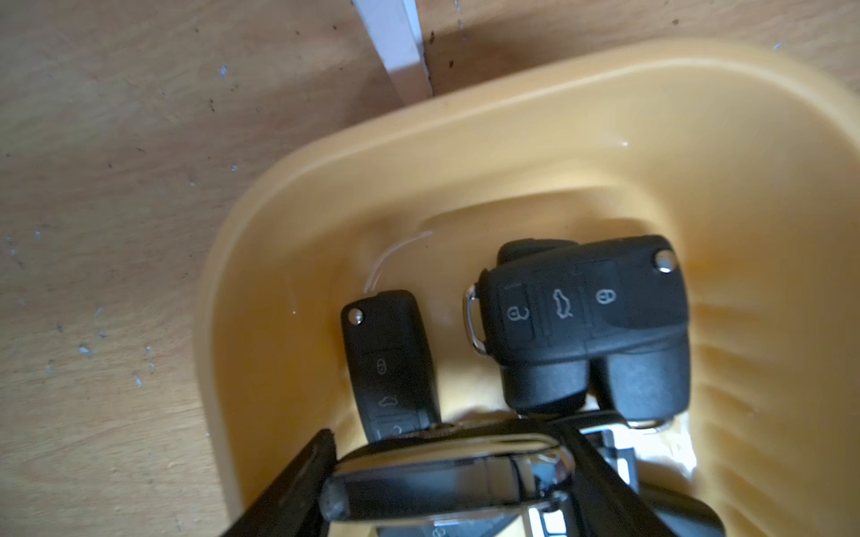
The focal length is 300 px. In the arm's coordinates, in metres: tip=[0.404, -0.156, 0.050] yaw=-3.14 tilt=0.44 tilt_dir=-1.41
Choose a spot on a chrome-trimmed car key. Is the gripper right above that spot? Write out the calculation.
Chrome-trimmed car key: at (419, 483)
Where the gripper would land: (441, 441)
Error right in the picture ≈ -0.003 m
Error up in the picture ≈ 0.008 m (measured parallel to the ground, though from here the point appears below the landing spot)
Picture right, in the arm's axes = (cos(yaw), sin(yaw)) = (cos(-3.14), sin(-3.14)) = (-1.000, -0.002)
Picture up, in the arm's axes = (-sin(yaw), cos(yaw)) = (0.002, -1.000)
Move = error right * picture right + error up * picture up = -0.003 * (-1.000, -0.002) + 0.008 * (0.002, -1.000) = (0.003, -0.008) m
New position = tip + move = (0.404, -0.156) + (0.003, -0.008) = (0.407, -0.164) m
Length of the move = sqrt(0.003^2 + (-0.008)^2) = 0.009 m
Lined up (within 0.02 m)? 0.009 < 0.02, so yes
